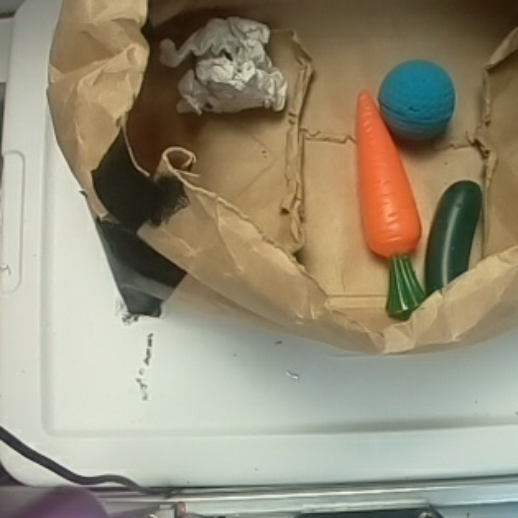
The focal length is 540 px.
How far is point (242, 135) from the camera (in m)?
0.30
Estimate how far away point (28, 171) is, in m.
0.31
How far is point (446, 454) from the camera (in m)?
0.29
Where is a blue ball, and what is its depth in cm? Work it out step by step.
Location: (418, 97)
Edges: (416, 60), (416, 140)
Span in the image = 140 - 60 = 80 px
True span ≈ 4.2 cm
Distance = focal length * true span / span in the image = 540 * 4.2 / 80 = 28.4 cm
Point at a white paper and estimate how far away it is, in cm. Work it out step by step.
Location: (224, 63)
Edges: (222, 19), (225, 112)
Span in the image = sqrt((225 - 222)^2 + (112 - 19)^2) = 93 px
True span ≈ 4.7 cm
Distance = focal length * true span / span in the image = 540 * 4.7 / 93 = 27.3 cm
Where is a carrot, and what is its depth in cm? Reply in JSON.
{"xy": [385, 176], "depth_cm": 28.5}
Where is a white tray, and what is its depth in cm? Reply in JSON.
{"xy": [375, 407], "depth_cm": 29.2}
